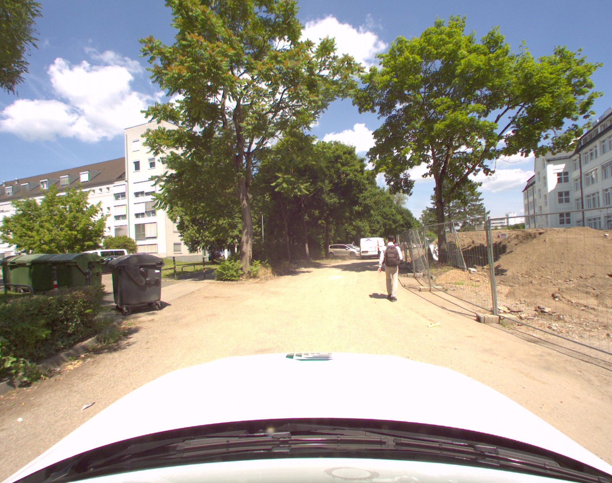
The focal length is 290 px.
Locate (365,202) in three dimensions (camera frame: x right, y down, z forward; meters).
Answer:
(5.21, -3.41, 25.28)

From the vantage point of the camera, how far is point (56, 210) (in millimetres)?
28028

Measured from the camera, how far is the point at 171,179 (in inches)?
531

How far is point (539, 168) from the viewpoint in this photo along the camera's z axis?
64.4 meters

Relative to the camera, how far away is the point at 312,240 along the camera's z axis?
35.1m

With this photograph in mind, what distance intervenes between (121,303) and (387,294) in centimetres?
663

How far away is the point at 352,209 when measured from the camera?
25.4m

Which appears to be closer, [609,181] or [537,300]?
[537,300]

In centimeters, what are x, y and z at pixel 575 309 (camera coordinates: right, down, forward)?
(567, 142, 603)

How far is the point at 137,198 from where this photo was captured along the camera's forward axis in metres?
42.1

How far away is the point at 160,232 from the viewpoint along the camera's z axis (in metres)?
40.3

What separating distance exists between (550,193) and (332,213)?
5681 cm

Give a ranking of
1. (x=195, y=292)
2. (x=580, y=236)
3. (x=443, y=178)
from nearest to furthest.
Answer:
1. (x=195, y=292)
2. (x=580, y=236)
3. (x=443, y=178)

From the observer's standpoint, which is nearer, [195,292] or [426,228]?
[426,228]

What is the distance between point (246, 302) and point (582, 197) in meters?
71.2

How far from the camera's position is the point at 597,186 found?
4772 cm

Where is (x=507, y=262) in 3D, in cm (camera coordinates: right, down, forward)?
(892, 93, 1269)

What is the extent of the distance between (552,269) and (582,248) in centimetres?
151

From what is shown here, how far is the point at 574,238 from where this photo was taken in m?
11.4

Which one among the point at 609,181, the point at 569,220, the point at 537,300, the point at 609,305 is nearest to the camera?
the point at 609,305

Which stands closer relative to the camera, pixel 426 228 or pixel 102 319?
pixel 102 319

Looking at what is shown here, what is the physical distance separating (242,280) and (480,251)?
1278cm

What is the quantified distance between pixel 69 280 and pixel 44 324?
6.42m
